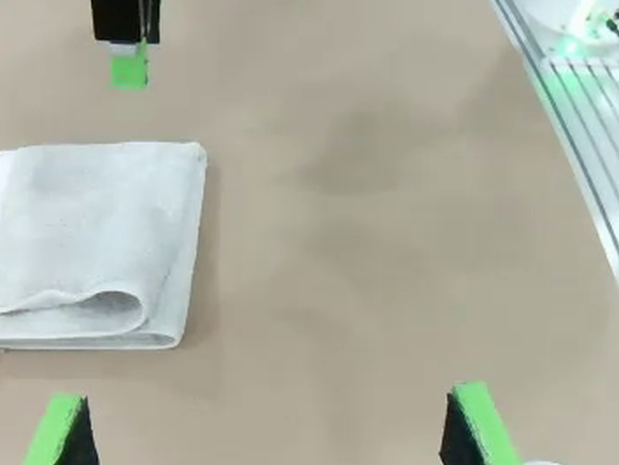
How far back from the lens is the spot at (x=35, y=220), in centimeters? 48cm.
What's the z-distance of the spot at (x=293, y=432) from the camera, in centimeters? 38cm.
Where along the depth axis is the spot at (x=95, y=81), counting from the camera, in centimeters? 58cm.
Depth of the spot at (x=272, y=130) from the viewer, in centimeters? 54cm.
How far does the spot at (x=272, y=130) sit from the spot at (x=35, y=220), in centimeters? 21cm.
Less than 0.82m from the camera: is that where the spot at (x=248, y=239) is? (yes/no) Yes.
